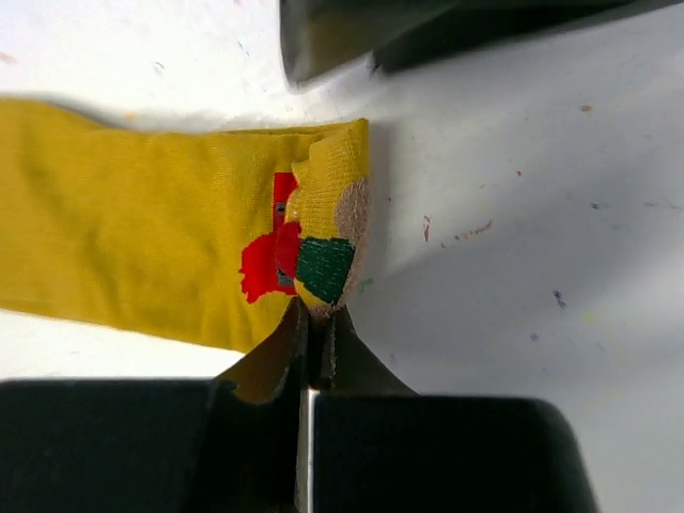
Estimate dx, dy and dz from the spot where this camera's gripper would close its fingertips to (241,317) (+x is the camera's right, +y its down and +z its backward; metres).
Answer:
(-0.032, 0.005, -0.012)

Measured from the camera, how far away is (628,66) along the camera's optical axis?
13.0 cm

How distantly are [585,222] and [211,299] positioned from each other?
13.8cm

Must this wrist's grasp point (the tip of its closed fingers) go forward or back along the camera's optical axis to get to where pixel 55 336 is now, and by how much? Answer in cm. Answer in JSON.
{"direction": "forward", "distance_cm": 3.3}

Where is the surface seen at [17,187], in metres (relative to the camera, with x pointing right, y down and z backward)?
(-0.129, -0.029, -0.165)

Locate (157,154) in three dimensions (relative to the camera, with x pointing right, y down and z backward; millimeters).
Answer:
(-68, -39, -154)

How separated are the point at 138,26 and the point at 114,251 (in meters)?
0.085

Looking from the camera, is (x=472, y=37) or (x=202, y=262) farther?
(x=202, y=262)

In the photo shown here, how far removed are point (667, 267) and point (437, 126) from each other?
9.0cm

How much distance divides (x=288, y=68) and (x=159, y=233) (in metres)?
0.084

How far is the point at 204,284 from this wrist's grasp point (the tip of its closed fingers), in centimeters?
5.0

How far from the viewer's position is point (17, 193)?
0.165m

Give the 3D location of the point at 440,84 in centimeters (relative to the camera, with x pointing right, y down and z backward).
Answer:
(3.4, -5.8, -13.9)

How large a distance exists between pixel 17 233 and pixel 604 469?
0.248m

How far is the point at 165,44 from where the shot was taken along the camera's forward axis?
152mm

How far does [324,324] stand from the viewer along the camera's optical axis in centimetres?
11.7

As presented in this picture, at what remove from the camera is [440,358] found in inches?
6.16

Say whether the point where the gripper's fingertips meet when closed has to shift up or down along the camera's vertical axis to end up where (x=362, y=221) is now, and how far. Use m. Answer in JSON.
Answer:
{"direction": "up", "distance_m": 0.029}

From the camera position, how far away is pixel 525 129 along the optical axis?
13.8 centimetres

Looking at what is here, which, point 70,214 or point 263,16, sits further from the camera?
point 70,214

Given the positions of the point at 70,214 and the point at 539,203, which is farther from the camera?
the point at 70,214

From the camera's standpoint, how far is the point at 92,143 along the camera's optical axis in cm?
15.7

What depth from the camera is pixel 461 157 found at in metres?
0.142

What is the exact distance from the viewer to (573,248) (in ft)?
0.466

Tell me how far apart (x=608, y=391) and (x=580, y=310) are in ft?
0.107
